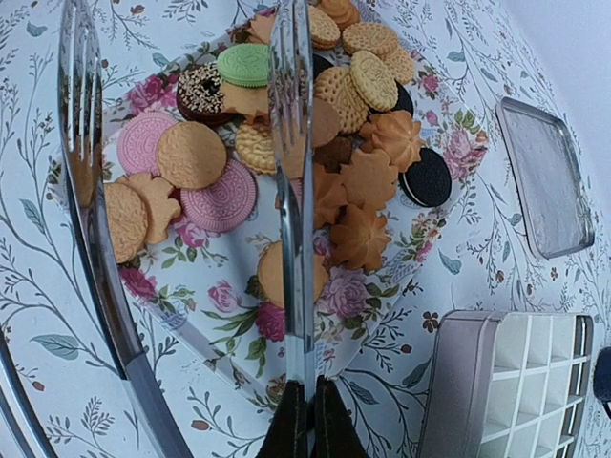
Question: From the camera, how far is the surface at (x=440, y=277)? No need to be exact.
Answer: 235 mm.

Question: Which one's further back, the surface at (x=292, y=356) or the surface at (x=566, y=327)?
Answer: The surface at (x=566, y=327).

Question: Estimate how far from the lens the surface at (x=257, y=339) is. No need to be exact.
Answer: 181 mm.

Question: Compare the surface at (x=390, y=14) with the surface at (x=148, y=264): which one is closer to the camera?
Answer: The surface at (x=148, y=264).

Question: How far is the surface at (x=318, y=323) from where the picture was taken? No need to be exact.
Answer: 195 mm.

